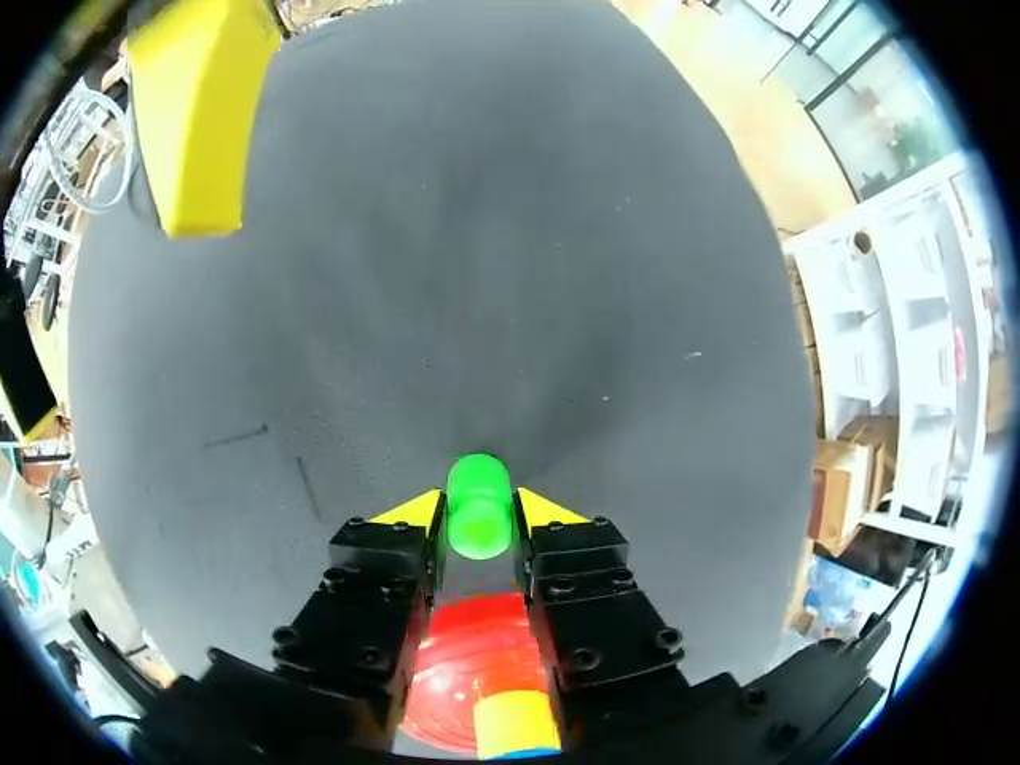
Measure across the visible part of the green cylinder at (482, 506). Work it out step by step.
True span: about 2.0 cm
Opposite edges: (448, 506), (512, 506)
Span in the image = 512 - 448 = 64 px
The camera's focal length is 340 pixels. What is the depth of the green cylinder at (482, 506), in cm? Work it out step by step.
Distance from the camera = focal length * true span / span in the image = 340 * 2.0 / 64 = 10.6 cm
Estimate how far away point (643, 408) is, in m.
0.148
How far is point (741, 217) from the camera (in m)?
0.151
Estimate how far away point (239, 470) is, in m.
0.142
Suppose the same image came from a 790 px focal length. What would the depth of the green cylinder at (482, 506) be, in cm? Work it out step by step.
Distance from the camera = focal length * true span / span in the image = 790 * 2.0 / 64 = 24.7 cm
